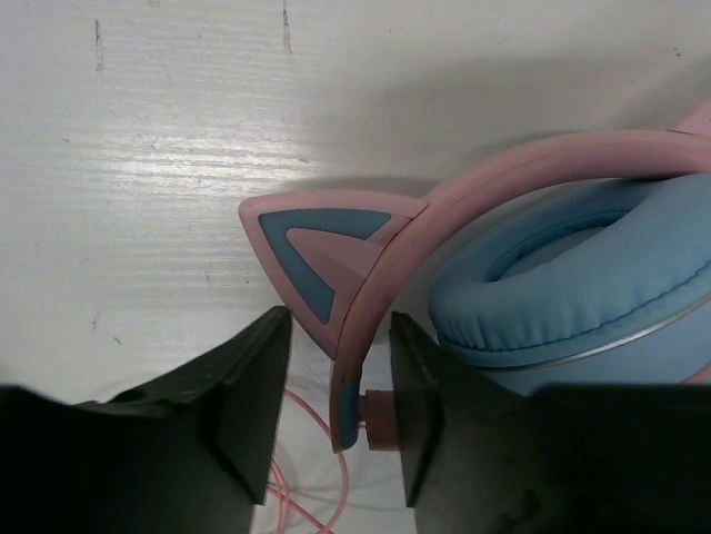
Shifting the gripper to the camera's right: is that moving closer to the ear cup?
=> yes
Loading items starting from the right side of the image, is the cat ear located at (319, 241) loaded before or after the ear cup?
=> after
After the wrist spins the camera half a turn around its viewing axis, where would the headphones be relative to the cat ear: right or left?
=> left
